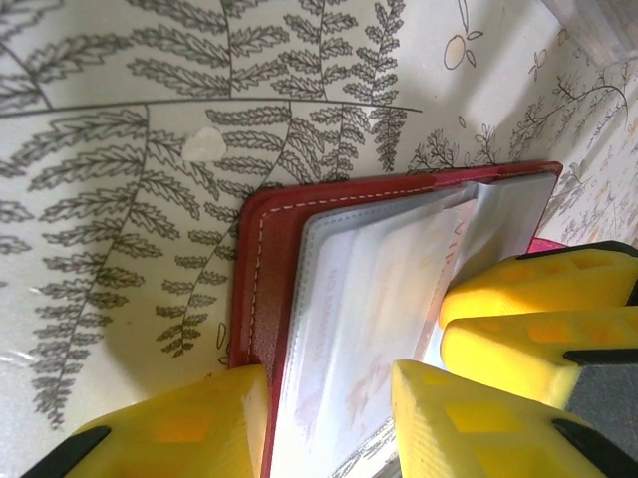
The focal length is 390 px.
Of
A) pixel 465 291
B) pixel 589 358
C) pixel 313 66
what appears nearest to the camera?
pixel 313 66

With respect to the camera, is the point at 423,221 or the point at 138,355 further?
the point at 423,221

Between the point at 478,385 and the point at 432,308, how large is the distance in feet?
0.199

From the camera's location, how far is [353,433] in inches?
5.41

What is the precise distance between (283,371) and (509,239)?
112mm

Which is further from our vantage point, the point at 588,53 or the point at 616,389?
the point at 588,53

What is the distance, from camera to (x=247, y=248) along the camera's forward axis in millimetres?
74

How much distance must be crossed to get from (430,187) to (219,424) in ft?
0.254

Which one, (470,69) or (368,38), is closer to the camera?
(368,38)

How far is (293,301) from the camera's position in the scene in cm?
8.5

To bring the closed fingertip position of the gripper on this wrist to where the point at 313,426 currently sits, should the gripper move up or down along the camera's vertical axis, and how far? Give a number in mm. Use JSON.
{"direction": "down", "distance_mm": 20}

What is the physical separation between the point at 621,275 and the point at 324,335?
0.101 metres

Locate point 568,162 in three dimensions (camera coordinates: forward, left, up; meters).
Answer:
(0.194, -0.124, 0.039)

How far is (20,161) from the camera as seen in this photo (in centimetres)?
4.8

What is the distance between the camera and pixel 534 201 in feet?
0.512

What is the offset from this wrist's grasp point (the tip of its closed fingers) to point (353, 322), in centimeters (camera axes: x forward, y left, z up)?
(0.7, -0.6, 1.3)

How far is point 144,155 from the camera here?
5.7 centimetres

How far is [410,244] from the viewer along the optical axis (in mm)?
104

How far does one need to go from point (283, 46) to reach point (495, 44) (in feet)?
0.233

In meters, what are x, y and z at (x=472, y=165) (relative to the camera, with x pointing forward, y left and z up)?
(0.127, -0.049, 0.024)

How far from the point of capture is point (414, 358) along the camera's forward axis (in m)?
0.145

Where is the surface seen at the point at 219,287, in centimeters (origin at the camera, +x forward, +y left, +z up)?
(7.8, 2.1, -1.0)

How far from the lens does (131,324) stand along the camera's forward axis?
2.68 inches

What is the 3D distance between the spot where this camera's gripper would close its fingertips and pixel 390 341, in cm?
3.5

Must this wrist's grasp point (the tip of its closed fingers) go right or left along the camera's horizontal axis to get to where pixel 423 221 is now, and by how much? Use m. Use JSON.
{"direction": "right", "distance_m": 0.025}

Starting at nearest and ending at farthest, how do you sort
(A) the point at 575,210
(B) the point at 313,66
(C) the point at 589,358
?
(B) the point at 313,66, (C) the point at 589,358, (A) the point at 575,210

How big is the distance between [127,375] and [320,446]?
0.247 feet
